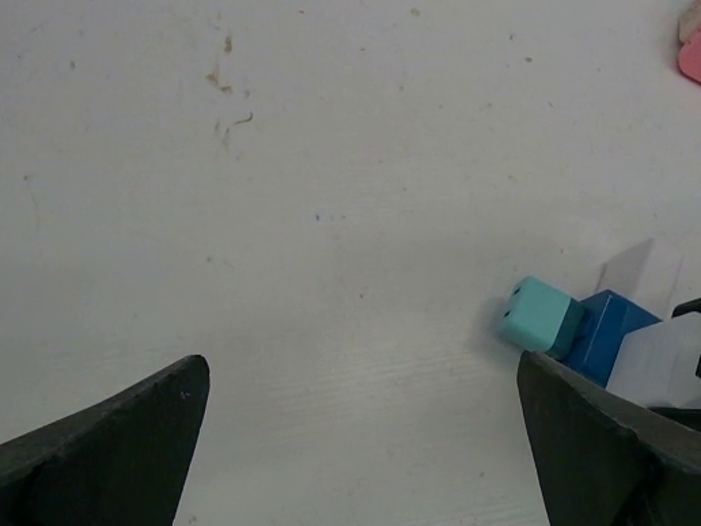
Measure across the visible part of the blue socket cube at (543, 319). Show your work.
Physical span ≈ 4.6 cm
Endpoints: (507, 303), (574, 333)
Apparent span = √((574 - 507)² + (333 - 303)²) = 73 px
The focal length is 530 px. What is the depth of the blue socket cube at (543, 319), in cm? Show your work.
Depth = focal length × physical span / apparent span = 530 × 4.6 / 73 = 33.4 cm
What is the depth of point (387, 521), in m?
0.314
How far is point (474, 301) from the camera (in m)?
0.375
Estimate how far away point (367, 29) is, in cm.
43.2
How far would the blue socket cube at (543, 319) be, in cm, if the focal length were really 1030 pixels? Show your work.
Depth = focal length × physical span / apparent span = 1030 × 4.6 / 73 = 64.9 cm
